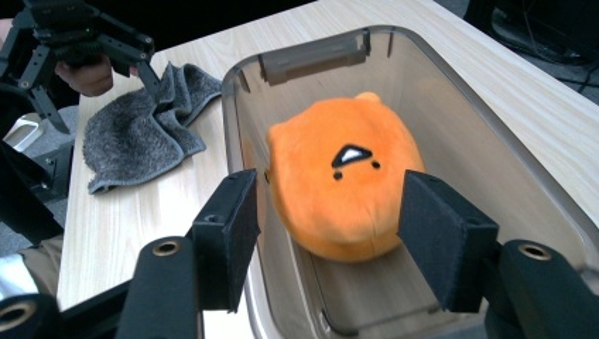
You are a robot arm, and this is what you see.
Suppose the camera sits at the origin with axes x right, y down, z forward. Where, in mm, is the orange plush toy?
[30, -14, 209]
